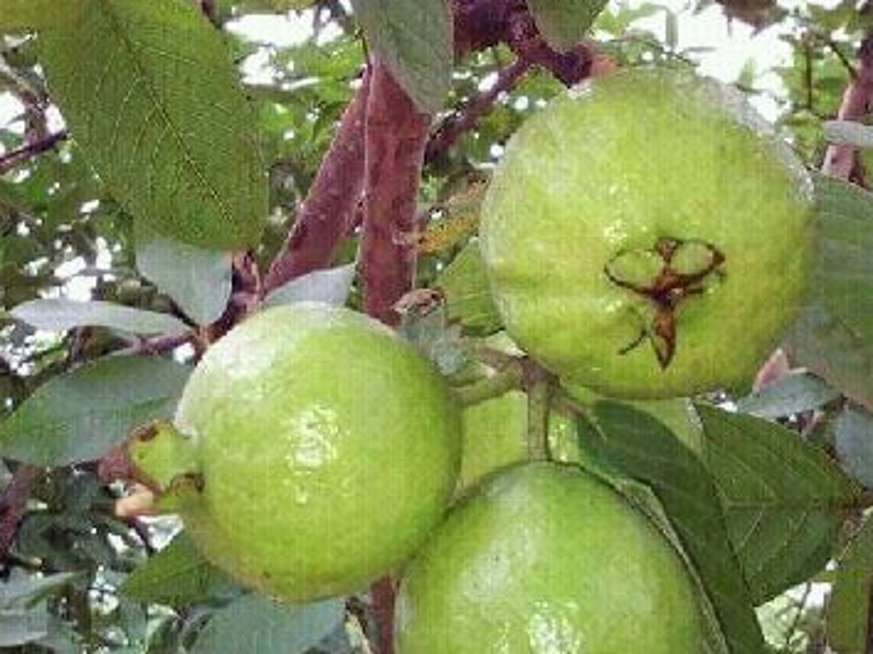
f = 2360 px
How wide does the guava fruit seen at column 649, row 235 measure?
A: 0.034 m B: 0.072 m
B
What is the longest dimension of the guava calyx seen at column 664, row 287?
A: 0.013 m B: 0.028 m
B
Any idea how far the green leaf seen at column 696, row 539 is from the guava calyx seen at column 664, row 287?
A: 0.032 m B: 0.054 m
B
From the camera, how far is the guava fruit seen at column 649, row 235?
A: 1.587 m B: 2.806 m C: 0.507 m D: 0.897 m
C
